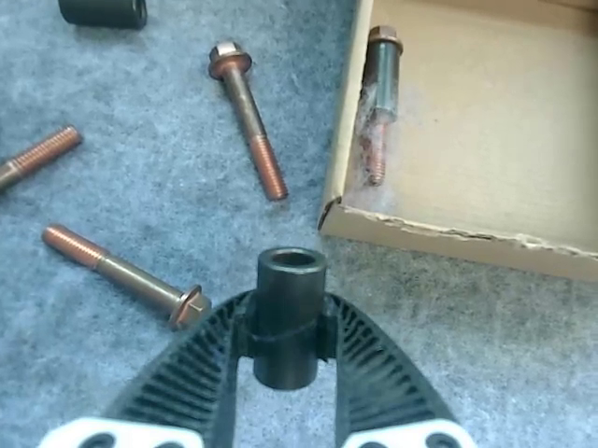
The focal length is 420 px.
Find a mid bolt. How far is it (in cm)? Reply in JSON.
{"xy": [248, 117], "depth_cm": 19.0}
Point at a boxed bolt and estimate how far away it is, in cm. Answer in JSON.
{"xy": [381, 84], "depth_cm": 18.8}
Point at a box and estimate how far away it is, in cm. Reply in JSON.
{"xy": [448, 238], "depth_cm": 14.8}
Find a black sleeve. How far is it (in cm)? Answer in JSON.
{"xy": [291, 275], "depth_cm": 10.9}
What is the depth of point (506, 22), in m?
0.22
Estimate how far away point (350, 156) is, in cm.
18.6
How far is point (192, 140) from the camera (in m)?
0.19
